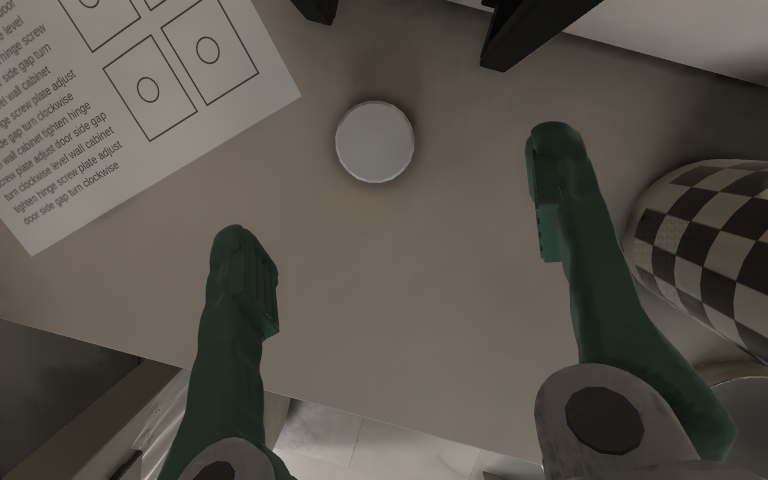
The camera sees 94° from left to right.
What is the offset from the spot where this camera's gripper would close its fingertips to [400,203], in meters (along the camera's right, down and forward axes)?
(0.008, -0.009, 0.072)

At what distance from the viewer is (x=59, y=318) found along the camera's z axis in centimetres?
24.6

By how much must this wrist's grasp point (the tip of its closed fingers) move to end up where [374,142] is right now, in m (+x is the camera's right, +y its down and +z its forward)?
(-0.006, -0.036, 0.042)

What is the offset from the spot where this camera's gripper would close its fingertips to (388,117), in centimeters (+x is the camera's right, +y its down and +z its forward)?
(0.1, -4.8, 3.9)

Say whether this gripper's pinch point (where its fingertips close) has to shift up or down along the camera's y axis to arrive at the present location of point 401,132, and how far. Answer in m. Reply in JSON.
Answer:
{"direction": "up", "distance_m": 0.041}

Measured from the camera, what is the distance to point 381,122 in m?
0.175

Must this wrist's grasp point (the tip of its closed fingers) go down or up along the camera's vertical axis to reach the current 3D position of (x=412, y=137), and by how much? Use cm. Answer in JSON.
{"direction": "up", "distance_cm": 3.9}

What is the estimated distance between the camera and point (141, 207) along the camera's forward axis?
220mm

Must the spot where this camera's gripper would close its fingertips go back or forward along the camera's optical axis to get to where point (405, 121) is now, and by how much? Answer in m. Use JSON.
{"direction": "forward", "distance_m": 0.039}

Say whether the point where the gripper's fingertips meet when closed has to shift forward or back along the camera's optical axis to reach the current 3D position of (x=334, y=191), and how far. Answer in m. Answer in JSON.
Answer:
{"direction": "forward", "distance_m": 0.073}

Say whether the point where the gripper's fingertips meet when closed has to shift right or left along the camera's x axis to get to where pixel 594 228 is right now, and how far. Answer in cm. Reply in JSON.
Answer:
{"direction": "right", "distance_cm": 4.6}

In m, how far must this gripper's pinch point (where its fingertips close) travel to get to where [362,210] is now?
0.076

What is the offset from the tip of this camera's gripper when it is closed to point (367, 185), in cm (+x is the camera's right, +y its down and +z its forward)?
(-1.1, -1.9, 7.0)

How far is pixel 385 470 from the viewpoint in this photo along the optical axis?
4.508 ft

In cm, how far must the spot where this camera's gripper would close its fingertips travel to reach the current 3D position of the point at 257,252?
5.1

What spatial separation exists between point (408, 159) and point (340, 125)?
0.123 ft

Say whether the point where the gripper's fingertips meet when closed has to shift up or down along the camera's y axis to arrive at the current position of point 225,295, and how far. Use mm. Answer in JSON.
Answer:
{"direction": "down", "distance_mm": 29}

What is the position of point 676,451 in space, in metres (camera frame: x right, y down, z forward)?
(0.037, 0.027, 0.045)

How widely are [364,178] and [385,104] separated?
0.037 m

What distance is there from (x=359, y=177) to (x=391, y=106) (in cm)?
3.8
